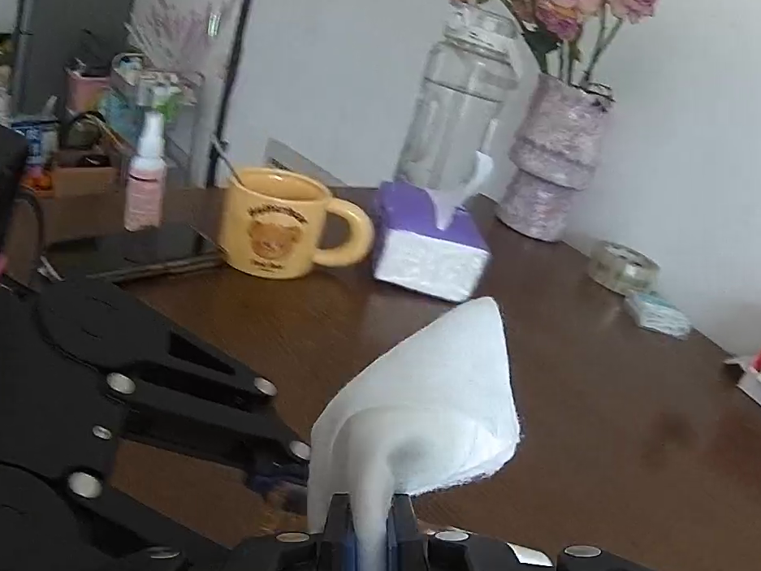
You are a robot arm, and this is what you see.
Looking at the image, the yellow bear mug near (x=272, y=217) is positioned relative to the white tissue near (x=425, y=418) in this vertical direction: up.
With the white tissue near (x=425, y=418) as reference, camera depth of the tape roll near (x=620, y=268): farther.
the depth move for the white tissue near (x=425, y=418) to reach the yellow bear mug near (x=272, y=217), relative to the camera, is farther
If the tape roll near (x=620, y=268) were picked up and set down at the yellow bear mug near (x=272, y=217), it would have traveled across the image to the left.
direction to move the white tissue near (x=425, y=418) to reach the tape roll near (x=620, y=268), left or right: right
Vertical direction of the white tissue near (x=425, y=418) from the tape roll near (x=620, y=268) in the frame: down
